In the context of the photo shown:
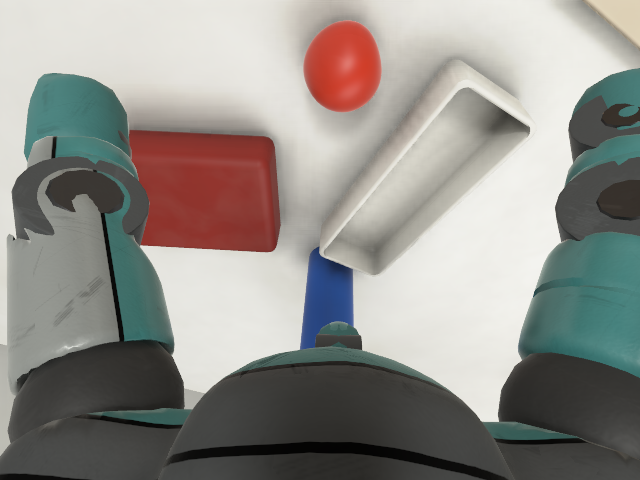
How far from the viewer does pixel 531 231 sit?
0.41 meters

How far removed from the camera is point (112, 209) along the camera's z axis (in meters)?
0.07

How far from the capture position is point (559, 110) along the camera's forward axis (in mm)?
310

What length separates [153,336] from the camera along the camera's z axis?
0.205 feet

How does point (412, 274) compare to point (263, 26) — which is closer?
point (263, 26)

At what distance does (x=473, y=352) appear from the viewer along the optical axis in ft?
2.02

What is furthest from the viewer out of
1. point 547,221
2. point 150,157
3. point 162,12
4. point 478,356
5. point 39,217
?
point 478,356

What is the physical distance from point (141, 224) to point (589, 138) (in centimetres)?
9.7

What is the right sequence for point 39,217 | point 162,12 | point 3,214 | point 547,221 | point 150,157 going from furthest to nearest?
point 3,214 > point 547,221 > point 150,157 > point 162,12 > point 39,217

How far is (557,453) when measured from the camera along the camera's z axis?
1.77 inches

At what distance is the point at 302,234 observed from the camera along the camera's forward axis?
0.43 m

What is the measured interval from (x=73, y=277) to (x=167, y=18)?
288mm

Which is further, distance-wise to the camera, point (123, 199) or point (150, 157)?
point (150, 157)

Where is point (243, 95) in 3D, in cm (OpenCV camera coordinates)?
(-6.7, -12.6, 31.6)

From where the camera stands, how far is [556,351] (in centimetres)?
5.7

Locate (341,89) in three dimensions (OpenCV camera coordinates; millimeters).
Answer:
(15, -105, 251)

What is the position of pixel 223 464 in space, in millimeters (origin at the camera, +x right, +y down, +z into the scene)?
(-8, 18, 29)

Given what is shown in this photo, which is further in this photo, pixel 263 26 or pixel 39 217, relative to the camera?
pixel 263 26

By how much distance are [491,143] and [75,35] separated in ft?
1.17

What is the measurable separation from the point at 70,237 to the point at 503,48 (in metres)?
0.32

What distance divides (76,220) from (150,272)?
0.62 inches

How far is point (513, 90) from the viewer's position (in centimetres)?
30.1

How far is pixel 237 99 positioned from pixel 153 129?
9.2 centimetres
